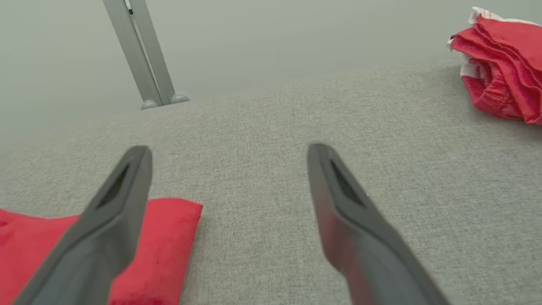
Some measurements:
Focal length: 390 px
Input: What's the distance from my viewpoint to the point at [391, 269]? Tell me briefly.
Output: Around 7.8 cm.
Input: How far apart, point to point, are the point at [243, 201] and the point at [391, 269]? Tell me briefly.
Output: 21.3 cm
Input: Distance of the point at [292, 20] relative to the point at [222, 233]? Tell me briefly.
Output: roughly 56.1 cm
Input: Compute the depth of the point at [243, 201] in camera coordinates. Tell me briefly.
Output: It's about 28.6 cm away.
